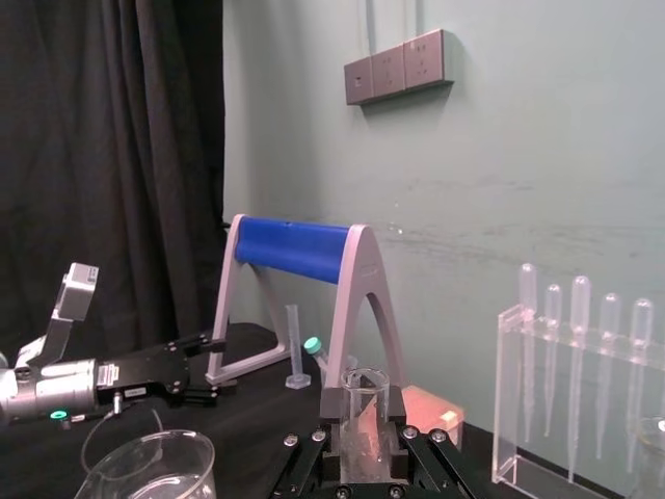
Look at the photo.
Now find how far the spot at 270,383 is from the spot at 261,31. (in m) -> They're about 1.018 m apart.
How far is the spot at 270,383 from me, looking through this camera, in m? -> Its depth is about 0.677 m.
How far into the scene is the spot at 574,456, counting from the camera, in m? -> Approximately 0.397 m.
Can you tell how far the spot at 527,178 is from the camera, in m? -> Somewhere near 0.689 m.
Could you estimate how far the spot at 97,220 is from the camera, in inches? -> About 44.1 in from the camera.
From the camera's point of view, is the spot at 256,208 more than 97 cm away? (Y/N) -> Y
